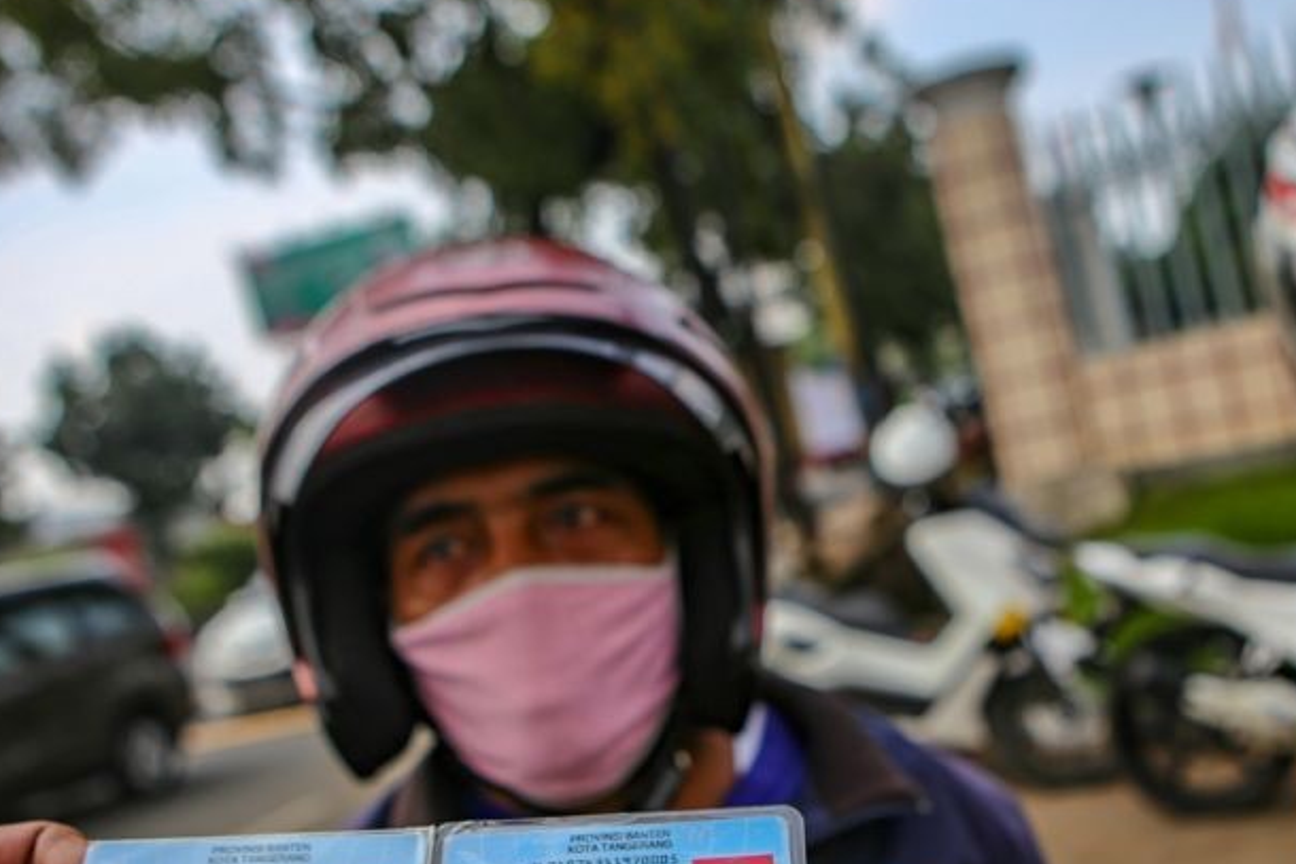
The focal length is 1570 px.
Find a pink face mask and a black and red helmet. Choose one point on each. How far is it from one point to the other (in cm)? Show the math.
Pink face mask: at (551, 676), depth: about 72.9 cm
Black and red helmet: at (485, 406), depth: about 73.8 cm
Difference across the image: about 13.1 cm
Depth difference = 73.8 - 72.9 = 0.9 cm
Straight-line distance = sqrt(difference across the image^2 + depth difference^2) = sqrt(13.1^2 + 0.9^2) = 13.1 cm
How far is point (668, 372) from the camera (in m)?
0.774
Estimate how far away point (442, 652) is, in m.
0.759
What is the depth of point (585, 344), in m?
0.747
